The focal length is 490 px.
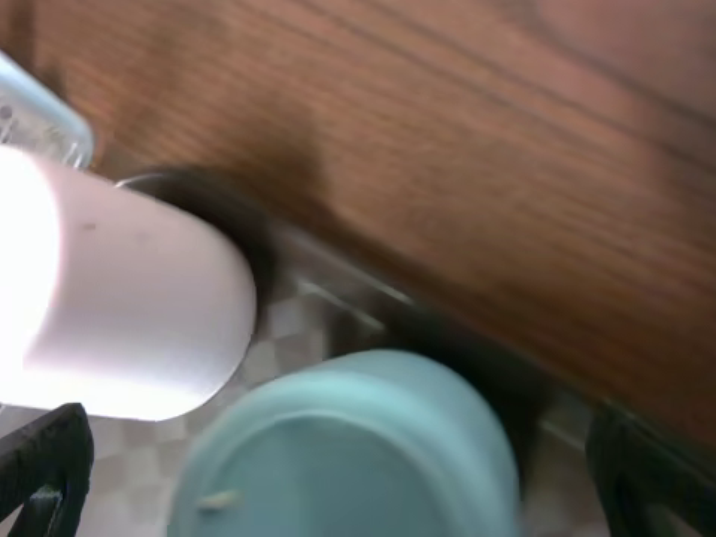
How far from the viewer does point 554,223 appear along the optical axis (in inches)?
6.58

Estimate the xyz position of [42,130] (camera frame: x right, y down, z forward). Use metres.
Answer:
(-0.119, -0.052, 0.177)

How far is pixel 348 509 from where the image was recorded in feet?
0.247

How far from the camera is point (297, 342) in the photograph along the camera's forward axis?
17.0cm

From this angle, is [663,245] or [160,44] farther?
[160,44]

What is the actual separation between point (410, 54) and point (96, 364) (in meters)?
0.159

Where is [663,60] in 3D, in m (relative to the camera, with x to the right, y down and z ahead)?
(0.108, -0.074, 0.174)

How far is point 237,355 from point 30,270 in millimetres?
79

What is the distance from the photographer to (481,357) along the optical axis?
15.6cm

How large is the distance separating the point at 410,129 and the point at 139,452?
156 mm

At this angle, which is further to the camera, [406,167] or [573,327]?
[406,167]

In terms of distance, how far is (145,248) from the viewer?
0.123 m

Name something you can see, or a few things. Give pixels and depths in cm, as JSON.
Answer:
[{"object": "light-blue cup", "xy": [346, 448], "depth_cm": 7.7}]

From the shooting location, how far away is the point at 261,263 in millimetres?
179

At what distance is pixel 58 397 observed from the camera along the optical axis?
117 millimetres

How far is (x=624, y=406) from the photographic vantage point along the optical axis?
149mm

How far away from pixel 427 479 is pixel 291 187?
0.445 ft

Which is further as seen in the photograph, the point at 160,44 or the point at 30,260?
the point at 160,44
